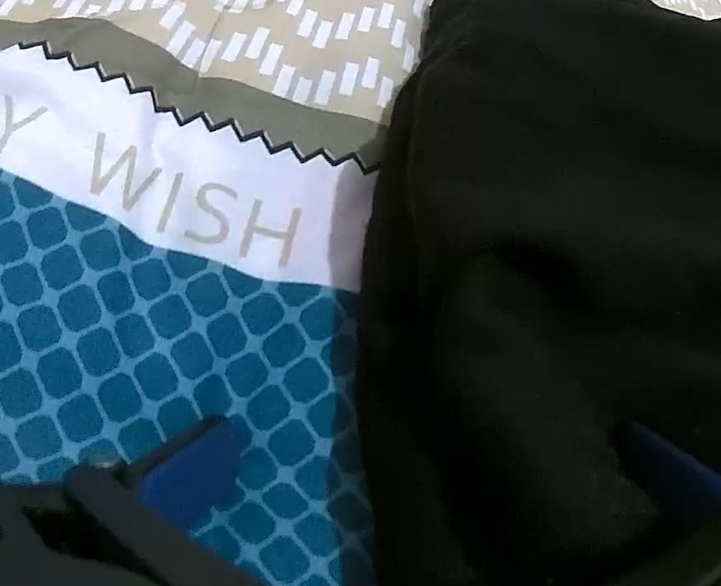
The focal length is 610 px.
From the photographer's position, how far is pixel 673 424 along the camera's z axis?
4.63 inches

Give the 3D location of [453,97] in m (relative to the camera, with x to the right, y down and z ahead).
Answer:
(0.022, -0.047, 0.142)

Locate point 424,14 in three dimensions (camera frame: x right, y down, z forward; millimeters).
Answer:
(24, -113, 229)

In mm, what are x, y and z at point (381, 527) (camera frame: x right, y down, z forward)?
(4, 51, 127)

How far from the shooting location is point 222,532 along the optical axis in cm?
12.3

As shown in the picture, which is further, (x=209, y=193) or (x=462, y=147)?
(x=209, y=193)

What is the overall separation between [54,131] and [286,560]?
0.12 meters

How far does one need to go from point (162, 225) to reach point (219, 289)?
2.3 centimetres

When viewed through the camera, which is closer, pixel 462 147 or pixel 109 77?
pixel 462 147

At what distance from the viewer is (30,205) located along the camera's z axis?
0.454 feet

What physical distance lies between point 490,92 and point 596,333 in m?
0.06

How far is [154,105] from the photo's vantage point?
0.17 m

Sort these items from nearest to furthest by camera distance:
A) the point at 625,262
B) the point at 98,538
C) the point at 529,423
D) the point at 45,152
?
1. the point at 98,538
2. the point at 529,423
3. the point at 625,262
4. the point at 45,152

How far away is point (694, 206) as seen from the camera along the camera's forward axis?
0.14 m

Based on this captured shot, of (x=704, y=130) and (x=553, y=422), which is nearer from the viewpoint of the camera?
(x=553, y=422)

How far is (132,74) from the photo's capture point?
6.51 inches

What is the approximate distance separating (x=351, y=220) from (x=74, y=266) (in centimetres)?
7.7

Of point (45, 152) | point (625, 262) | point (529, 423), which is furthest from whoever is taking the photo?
point (45, 152)

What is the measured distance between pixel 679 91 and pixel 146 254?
148 mm

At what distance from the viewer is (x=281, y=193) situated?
169mm

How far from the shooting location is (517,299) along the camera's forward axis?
119 mm

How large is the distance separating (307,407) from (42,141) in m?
0.10

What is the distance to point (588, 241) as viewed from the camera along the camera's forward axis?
123 millimetres
